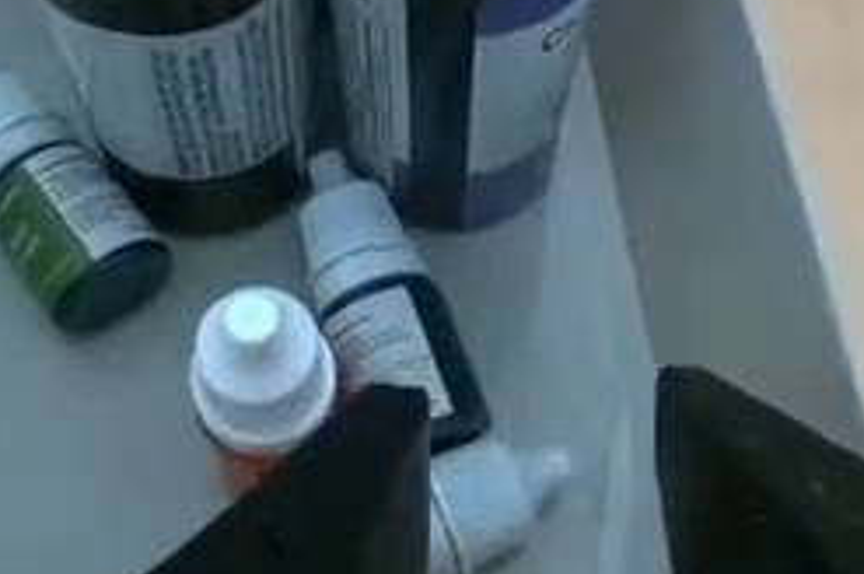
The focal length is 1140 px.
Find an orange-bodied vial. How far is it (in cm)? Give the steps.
Location: (257, 383)
Edges: (194, 408), (330, 355)
Size in the image = sqrt((330 - 194)^2 + (408 - 355)^2) = 146 px
Real size: about 1.7 cm
Distance from the camera = focal length * real size / size in the image = 1140 * 1.7 / 146 = 13.3 cm
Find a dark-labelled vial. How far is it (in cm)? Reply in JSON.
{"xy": [376, 309], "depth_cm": 15.7}
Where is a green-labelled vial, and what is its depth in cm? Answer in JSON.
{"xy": [40, 201], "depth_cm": 16.4}
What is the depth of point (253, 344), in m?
0.13
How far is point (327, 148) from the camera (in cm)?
17.5
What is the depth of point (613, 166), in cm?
18.8
